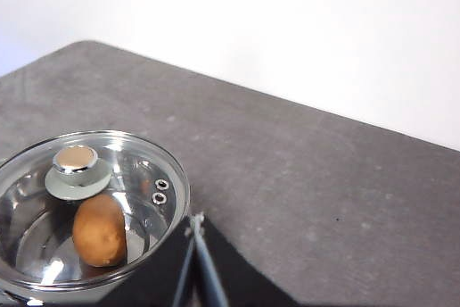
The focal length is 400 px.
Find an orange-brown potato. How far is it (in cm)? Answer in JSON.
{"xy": [100, 241], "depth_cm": 45.6}
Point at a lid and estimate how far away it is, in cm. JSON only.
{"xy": [20, 225], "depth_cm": 49.9}
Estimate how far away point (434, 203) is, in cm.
64.0
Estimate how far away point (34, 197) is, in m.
0.511
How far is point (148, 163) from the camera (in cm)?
52.1
